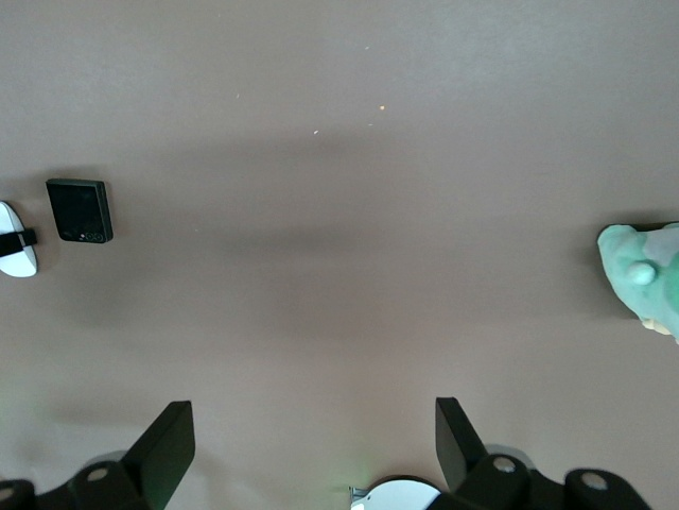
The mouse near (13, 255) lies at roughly 58.3 centimeters from the camera.
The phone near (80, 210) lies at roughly 53.7 centimeters from the camera.
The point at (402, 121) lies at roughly 45.6 centimeters from the camera.
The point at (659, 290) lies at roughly 38.3 centimeters from the camera.
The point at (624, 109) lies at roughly 42.3 centimeters from the camera.
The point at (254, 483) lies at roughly 71.5 centimeters from the camera.
